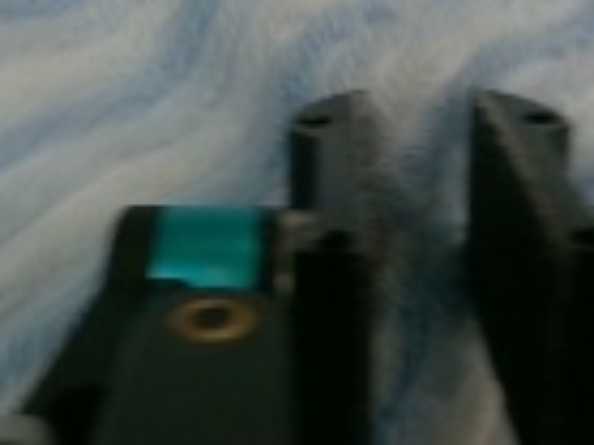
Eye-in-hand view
<question>Camera-wise, point (x=361, y=340) or point (x=241, y=66), which is closer?</question>
<answer>Point (x=361, y=340)</answer>
<question>How far away does point (x=408, y=83) sit from the point where this was shot?</question>
<answer>9.9cm</answer>
<question>distance point (x=361, y=340) and point (x=408, y=83)</question>
<answer>3.3cm</answer>
